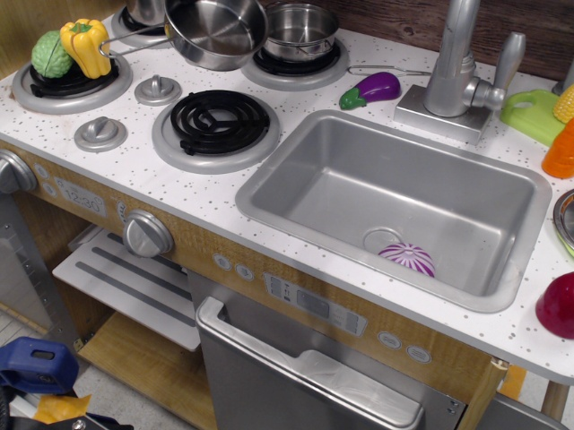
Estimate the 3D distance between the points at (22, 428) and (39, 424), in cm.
0.8
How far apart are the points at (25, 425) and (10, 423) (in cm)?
0.8
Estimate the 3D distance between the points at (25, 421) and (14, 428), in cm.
0.5
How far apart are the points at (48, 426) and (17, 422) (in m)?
0.016
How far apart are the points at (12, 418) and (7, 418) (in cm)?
0.2
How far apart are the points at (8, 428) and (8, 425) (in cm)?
0.1
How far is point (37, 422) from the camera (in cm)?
25.9
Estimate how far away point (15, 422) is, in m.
0.260
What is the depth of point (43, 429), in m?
0.257
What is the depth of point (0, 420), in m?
0.260
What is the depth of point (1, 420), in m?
0.260
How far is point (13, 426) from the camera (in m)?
0.258
